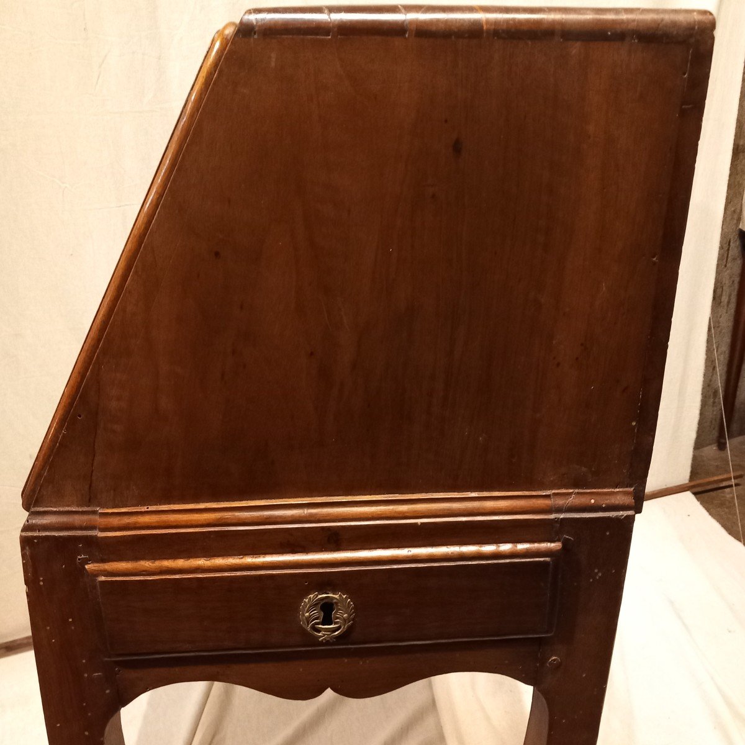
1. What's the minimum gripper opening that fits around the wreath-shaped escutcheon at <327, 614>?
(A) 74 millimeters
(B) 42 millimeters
(B) 42 millimeters
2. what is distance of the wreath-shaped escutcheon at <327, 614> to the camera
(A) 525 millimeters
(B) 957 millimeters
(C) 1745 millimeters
(B) 957 millimeters
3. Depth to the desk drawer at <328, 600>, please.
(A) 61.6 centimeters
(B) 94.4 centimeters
(B) 94.4 centimeters
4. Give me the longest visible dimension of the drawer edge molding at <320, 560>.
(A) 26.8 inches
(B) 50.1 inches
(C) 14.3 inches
(C) 14.3 inches
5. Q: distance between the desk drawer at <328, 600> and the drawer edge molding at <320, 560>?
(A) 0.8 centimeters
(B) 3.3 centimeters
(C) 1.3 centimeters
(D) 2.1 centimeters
(B) 3.3 centimeters
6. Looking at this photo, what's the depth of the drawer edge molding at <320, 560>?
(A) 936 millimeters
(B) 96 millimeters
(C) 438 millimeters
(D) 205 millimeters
(A) 936 millimeters
